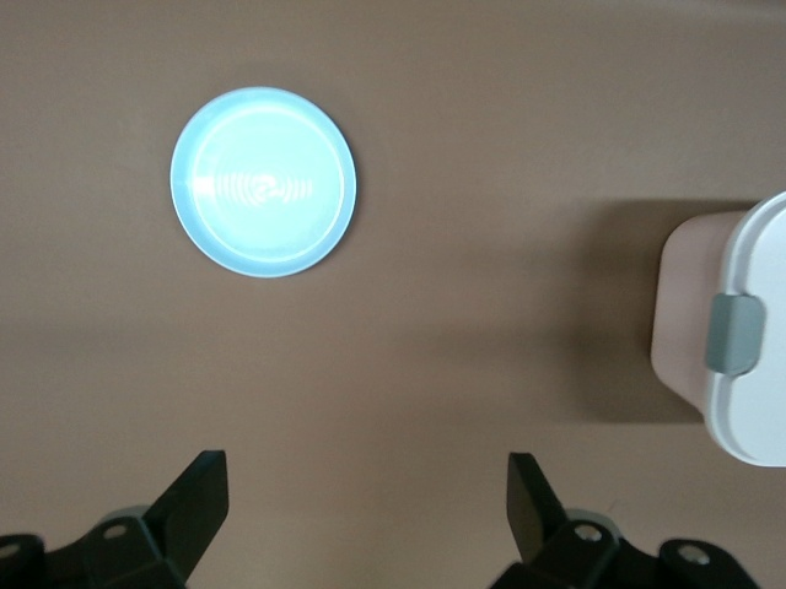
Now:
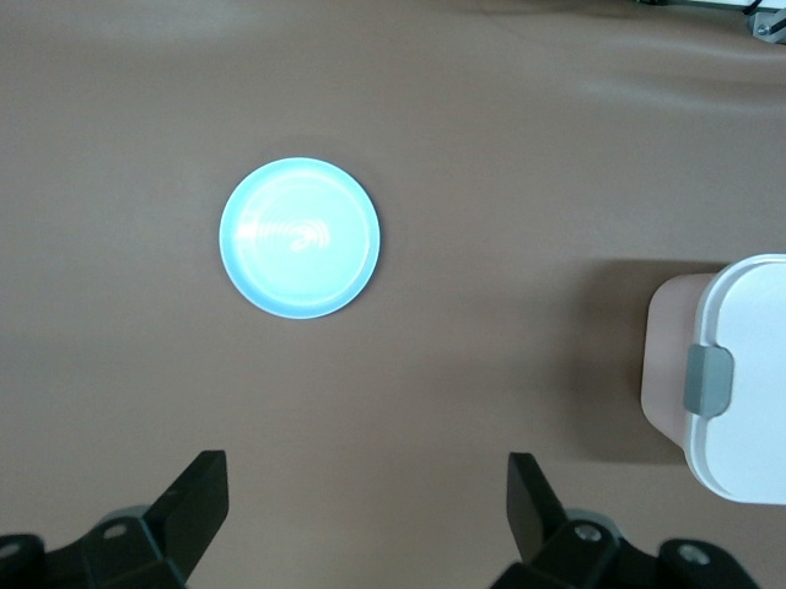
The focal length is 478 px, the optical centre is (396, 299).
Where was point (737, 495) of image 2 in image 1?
[763, 460]
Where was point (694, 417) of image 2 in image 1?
[717, 376]
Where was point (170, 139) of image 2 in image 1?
[104, 70]
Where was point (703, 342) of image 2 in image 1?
[730, 291]
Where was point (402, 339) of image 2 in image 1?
[386, 296]
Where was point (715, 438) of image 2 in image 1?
[740, 399]
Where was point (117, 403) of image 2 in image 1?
[72, 376]
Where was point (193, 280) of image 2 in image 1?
[146, 237]
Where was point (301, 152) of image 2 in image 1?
[260, 81]
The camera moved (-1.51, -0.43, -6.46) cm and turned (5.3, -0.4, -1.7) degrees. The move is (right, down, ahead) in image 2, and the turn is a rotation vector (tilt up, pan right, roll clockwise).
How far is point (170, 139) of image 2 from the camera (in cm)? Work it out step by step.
Same point in image 1: (104, 70)
Lens distortion: small
With the camera's turn undone = (104, 70) rotated by (-5.3, 0.4, 1.7) degrees = (126, 115)
Disparity in x = 126 - 170 = -44 px
Pixels from centre = 126 - 396 = -270 px
Depth = (focal length * move right - pixels from centre * move ahead) / disparity = (478 * (-1.51) - (-270) * (-6.46)) / (-44) = (-721.78 - 1744.2) / (-44) = -2465.98 / (-44) = 56.0 cm
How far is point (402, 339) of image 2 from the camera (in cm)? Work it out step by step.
Same point in image 1: (386, 296)
Lens distortion: small
With the camera's turn undone = (386, 296) rotated by (-5.3, 0.4, 1.7) degrees = (389, 340)
Disparity in x = 389 - 402 = -13 px
Pixels from centre = 389 - 396 = -7 px
Depth = (focal length * move right - pixels from centre * move ahead) / disparity = (478 * (-1.51) - (-7) * (-6.46)) / (-13) = (-721.78 - 45.22) / (-13) = -767 / (-13) = 59.0 cm
